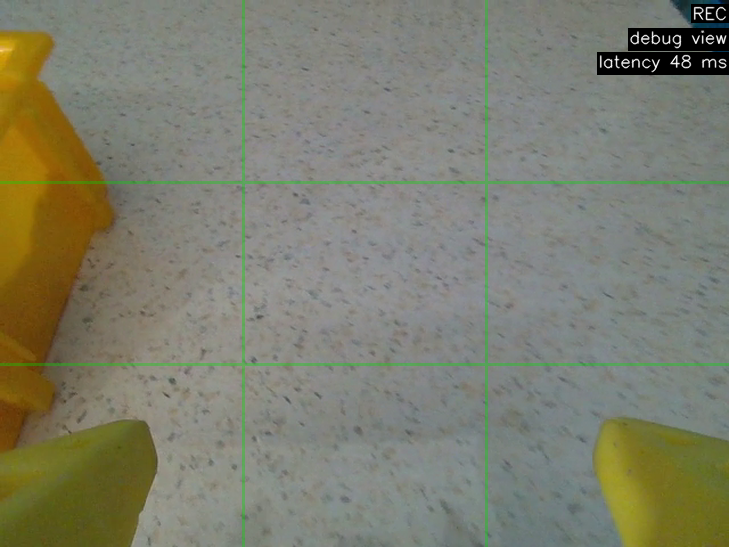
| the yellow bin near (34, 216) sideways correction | left: 13 cm |
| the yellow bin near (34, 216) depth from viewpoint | 17 cm |
